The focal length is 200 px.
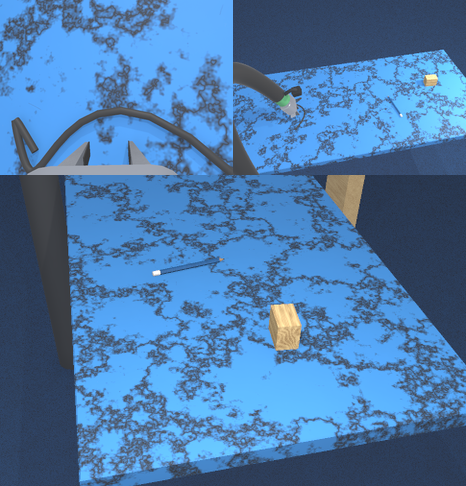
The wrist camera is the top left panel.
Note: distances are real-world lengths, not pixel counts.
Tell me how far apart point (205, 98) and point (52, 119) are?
0.122 metres

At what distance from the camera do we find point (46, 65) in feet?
0.564

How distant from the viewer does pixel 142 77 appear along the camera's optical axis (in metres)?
0.155

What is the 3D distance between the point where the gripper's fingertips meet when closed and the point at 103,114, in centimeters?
2.6

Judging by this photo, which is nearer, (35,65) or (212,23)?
(212,23)

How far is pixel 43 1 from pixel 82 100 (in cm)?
10.2

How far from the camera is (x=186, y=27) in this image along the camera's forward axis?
0.507ft

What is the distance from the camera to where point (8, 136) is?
0.554ft

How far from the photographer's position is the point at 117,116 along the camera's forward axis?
0.154 meters

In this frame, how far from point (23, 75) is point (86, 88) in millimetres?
60

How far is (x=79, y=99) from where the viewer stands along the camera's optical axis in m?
0.162

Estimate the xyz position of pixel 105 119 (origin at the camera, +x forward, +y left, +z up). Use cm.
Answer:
(15.6, 0.9, -2.5)

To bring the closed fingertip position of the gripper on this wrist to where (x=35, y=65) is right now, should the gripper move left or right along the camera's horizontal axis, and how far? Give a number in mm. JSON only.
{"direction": "left", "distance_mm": 66}

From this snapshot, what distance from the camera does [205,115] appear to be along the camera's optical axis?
0.468 feet

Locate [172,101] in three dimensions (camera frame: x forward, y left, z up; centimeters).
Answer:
(14.8, -4.3, -1.1)

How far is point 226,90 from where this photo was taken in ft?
0.468

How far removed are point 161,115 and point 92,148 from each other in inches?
2.34

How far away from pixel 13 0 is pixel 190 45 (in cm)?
16.8

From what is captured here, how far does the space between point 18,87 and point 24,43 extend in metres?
0.041

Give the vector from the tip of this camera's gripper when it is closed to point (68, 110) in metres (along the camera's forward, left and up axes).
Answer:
(0.015, 0.034, 0.026)

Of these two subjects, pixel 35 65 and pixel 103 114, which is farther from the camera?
pixel 35 65

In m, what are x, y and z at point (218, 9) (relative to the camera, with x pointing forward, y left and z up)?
(0.152, -0.079, 0.060)

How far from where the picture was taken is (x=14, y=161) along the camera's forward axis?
165mm
